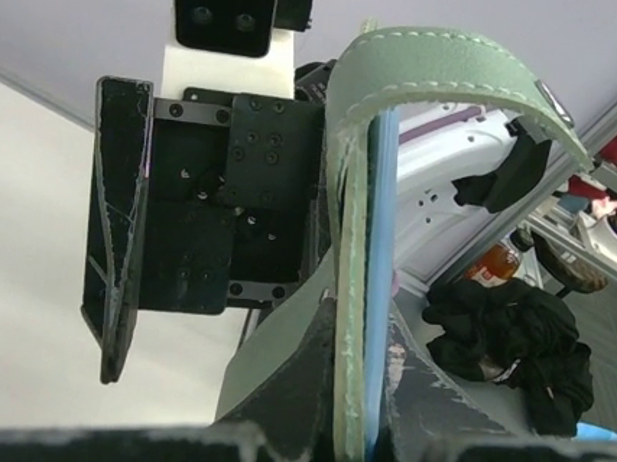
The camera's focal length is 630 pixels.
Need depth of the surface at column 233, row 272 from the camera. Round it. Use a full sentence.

Measured from the camera, the surface at column 233, row 272 is 0.29m away.

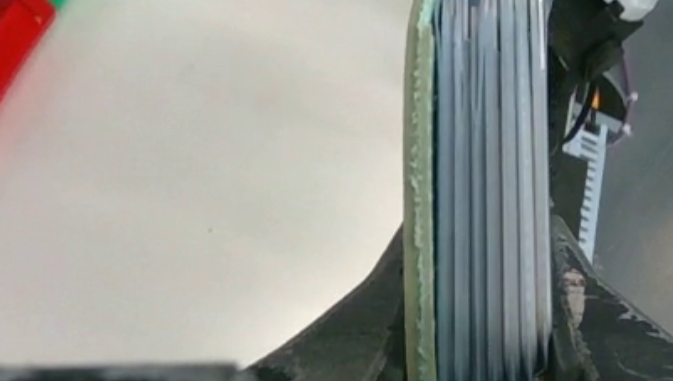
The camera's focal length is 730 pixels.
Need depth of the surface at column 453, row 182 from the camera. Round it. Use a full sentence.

Measured from the camera, the surface at column 453, row 182 is 0.09m away.

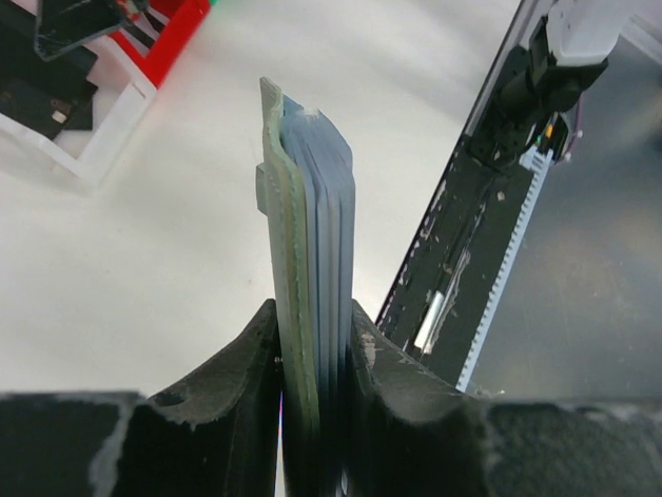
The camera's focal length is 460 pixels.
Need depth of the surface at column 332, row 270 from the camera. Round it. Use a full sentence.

Measured from the camera, the surface at column 332, row 270 is 0.09m away.

